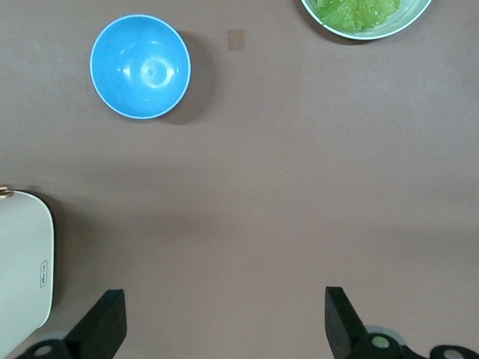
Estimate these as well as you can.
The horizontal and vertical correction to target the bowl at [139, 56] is 146 mm to the left and 192 mm up.
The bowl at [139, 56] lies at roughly 481 mm from the camera.
